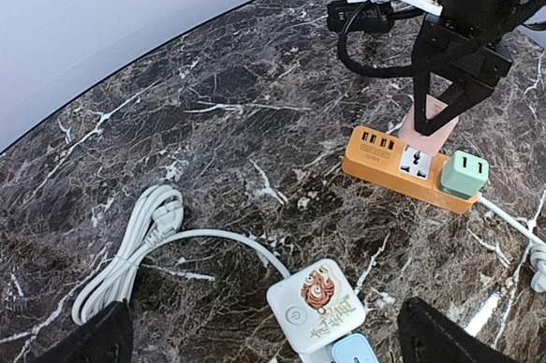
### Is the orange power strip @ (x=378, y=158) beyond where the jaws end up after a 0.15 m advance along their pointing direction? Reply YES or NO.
YES

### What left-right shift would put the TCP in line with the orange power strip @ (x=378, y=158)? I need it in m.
Right 0.121 m

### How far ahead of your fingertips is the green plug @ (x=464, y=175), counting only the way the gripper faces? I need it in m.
0.169 m

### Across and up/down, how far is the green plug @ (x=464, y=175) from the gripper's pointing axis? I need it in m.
Right 0.187 m, down 0.039 m

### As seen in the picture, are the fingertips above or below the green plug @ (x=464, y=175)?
Below

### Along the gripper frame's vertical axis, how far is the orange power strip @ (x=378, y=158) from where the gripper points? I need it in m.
Down 0.052 m

